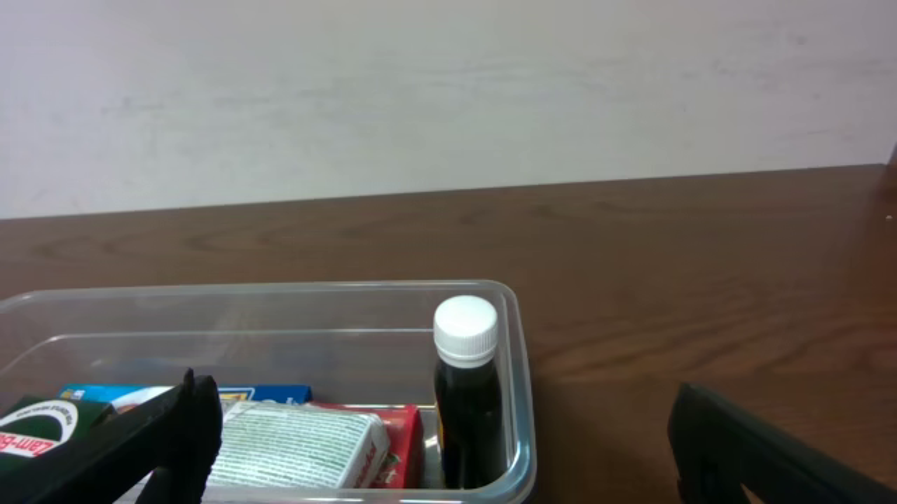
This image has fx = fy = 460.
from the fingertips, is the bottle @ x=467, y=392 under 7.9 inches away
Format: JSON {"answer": true}
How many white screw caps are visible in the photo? There is one white cap visible.
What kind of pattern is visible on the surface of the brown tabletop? The brown surface shows a wood-grain pattern.
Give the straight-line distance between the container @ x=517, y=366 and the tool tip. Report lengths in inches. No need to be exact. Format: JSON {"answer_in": 4}
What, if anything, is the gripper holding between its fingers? The gripper is not holding anything between its fingers.
